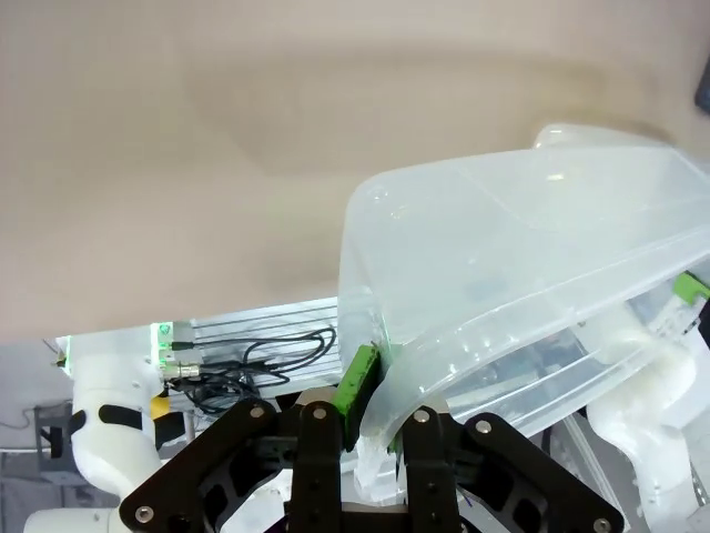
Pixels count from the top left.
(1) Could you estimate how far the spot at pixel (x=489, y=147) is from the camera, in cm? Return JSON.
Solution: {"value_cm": 33.7}
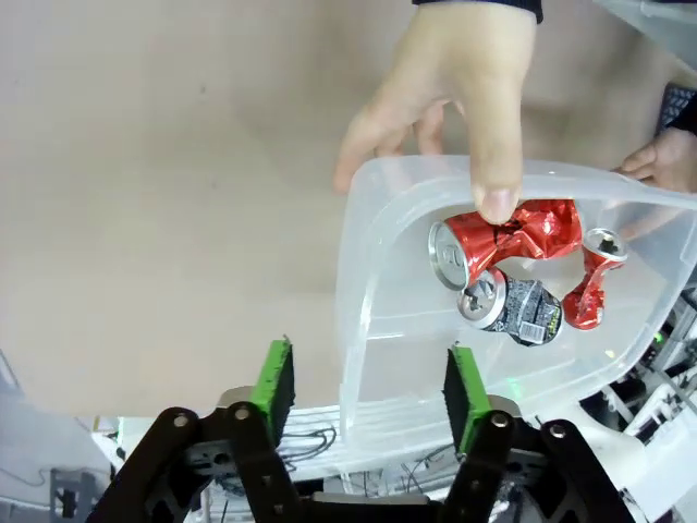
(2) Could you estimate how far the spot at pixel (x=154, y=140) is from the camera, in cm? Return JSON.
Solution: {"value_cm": 30.8}
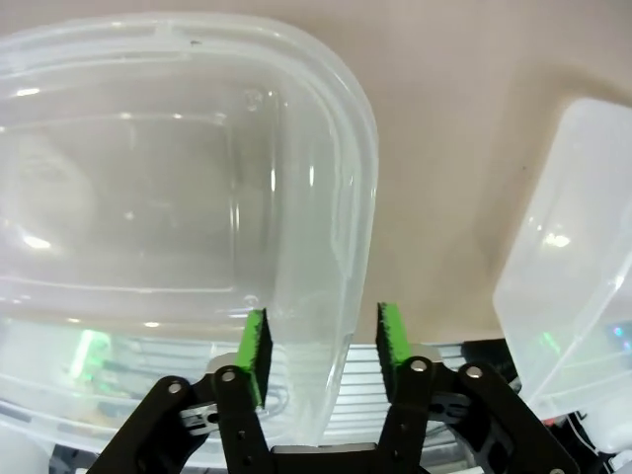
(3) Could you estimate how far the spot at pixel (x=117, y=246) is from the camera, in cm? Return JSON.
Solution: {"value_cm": 19.8}
